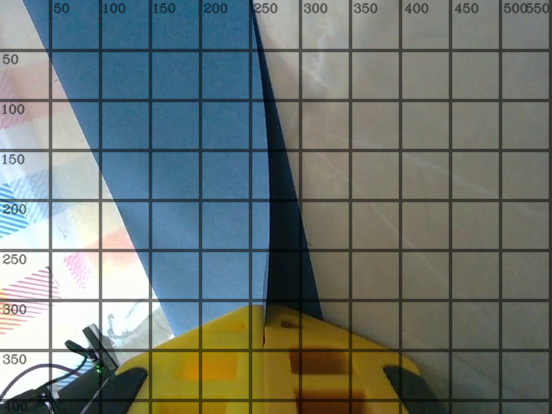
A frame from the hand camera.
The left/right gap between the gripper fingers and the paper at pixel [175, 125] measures 2 cm left.
